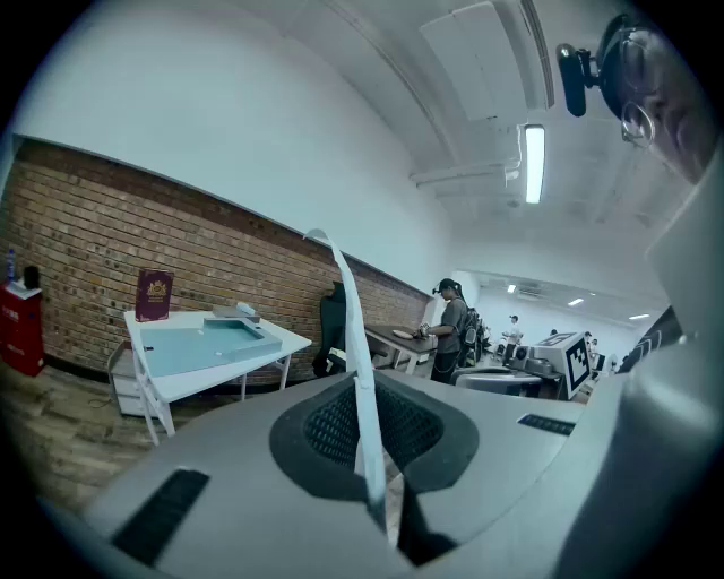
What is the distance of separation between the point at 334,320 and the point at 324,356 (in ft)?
1.01

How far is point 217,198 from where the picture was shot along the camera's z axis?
30.56 inches

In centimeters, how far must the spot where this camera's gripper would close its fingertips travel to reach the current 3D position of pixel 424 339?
208.3

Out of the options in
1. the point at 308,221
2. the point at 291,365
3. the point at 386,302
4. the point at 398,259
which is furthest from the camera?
the point at 386,302

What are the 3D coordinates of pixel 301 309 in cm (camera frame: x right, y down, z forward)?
(-54.0, 18.6, 144.0)

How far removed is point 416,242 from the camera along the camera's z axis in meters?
2.36

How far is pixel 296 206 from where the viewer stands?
1119 millimetres

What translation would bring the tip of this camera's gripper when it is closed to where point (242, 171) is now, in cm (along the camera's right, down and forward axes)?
(-75.1, -77.6, 69.2)

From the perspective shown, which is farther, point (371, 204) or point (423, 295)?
point (423, 295)

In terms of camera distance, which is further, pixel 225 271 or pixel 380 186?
pixel 380 186

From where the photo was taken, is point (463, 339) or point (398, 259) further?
point (398, 259)

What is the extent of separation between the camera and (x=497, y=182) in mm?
1780

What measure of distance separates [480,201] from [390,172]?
1961 millimetres

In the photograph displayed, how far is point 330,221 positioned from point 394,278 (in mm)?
1146

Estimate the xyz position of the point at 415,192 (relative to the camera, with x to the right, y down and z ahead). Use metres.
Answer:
(0.730, -1.330, 2.146)

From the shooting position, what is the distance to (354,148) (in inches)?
52.57

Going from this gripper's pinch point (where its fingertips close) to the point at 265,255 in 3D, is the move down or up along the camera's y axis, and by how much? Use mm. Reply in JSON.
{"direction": "up", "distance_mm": 298}

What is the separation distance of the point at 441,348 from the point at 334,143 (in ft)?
7.19

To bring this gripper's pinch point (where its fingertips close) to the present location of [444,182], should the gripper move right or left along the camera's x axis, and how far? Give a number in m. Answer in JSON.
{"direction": "right", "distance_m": 1.045}

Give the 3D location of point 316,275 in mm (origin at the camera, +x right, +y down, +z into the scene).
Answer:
(-419, -114, 1489)

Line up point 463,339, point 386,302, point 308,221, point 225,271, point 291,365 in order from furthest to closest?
1. point 386,302
2. point 463,339
3. point 291,365
4. point 308,221
5. point 225,271

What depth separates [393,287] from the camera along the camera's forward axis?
236.9cm

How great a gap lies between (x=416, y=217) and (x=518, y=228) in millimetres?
2119

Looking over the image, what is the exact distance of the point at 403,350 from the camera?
5.168 ft

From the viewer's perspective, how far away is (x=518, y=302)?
12.749 feet

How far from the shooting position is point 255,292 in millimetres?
1139

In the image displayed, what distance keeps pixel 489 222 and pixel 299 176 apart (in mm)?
3460
